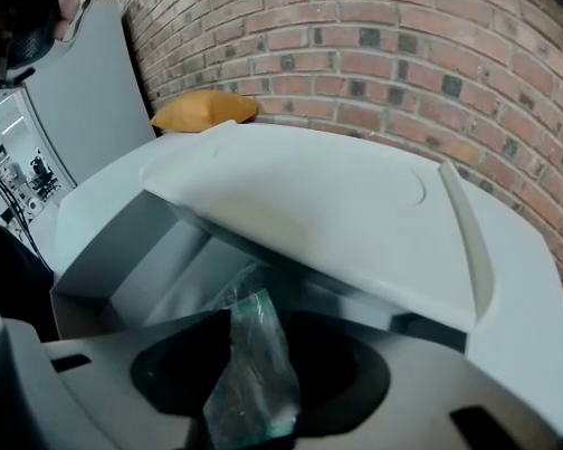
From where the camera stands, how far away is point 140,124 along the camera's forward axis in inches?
24.68

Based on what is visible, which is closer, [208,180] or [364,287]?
[364,287]

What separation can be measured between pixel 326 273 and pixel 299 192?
0.167 feet

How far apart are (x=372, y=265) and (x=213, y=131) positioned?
0.196 meters

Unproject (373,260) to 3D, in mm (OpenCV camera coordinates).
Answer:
(41, 15, 70)

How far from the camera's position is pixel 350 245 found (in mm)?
76

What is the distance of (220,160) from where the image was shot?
0.440 ft

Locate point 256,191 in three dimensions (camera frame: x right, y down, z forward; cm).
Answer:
(-1.5, -2.1, 10.3)

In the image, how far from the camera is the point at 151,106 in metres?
0.691

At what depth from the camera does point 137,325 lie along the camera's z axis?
96 mm

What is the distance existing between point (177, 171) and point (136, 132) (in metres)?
0.936

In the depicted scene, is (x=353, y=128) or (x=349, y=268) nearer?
(x=349, y=268)

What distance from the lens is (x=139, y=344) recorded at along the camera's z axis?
1.64 inches

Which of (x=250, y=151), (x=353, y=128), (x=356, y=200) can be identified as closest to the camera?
(x=356, y=200)

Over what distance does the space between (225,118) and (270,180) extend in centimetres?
40.0

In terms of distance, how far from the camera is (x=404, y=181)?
0.110 meters

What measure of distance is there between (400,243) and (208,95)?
50.7cm

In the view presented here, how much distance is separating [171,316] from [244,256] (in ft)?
0.260

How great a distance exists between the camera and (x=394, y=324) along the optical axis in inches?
3.84

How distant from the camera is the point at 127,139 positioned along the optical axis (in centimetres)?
60.3

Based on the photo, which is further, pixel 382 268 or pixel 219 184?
pixel 219 184

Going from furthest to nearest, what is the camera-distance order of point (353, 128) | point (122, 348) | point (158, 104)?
point (158, 104)
point (353, 128)
point (122, 348)

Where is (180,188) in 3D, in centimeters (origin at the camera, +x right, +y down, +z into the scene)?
(-7.4, -2.8, 10.9)
